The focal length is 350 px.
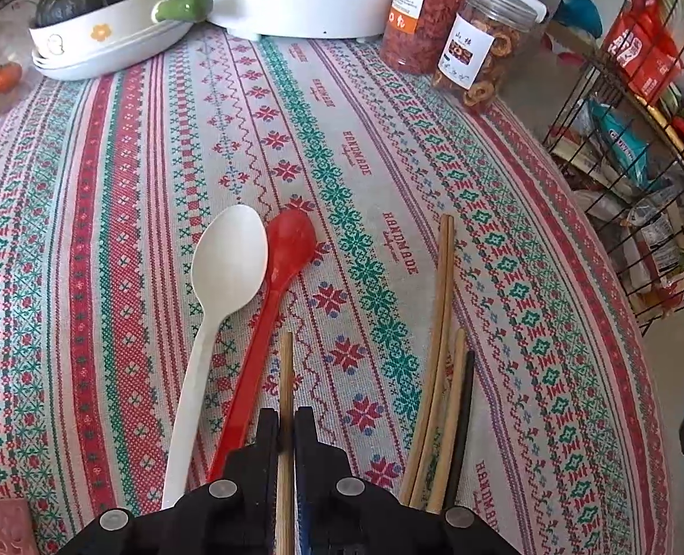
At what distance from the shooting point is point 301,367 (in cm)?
15.4

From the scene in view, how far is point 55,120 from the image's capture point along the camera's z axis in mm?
201

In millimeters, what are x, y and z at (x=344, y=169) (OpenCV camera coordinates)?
(3, -69, 217)

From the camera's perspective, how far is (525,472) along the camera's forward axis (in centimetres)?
14.8

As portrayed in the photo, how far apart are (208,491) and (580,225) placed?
11.94 inches

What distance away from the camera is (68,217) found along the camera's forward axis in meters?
0.166

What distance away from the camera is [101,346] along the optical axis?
13.8 centimetres

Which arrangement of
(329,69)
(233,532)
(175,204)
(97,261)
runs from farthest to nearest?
(329,69)
(175,204)
(97,261)
(233,532)

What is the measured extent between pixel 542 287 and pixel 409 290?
0.323 feet

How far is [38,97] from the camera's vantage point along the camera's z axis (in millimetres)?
216

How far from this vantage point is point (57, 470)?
105 mm

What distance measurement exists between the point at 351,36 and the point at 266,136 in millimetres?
171

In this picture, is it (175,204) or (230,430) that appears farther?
(175,204)

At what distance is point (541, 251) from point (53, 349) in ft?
0.996

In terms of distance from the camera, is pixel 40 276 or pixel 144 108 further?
pixel 144 108

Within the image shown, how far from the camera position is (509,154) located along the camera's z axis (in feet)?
0.877

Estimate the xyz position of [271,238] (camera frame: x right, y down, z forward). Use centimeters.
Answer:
(-3.5, -2.0, 17.5)

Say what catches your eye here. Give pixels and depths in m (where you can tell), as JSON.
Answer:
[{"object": "single wooden chopstick", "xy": [286, 493]}, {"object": "white spoon", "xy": [217, 309], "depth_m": 0.150}, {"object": "red spoon", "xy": [275, 297], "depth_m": 0.166}, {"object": "patterned tablecloth", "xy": [96, 228], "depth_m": 0.166}]
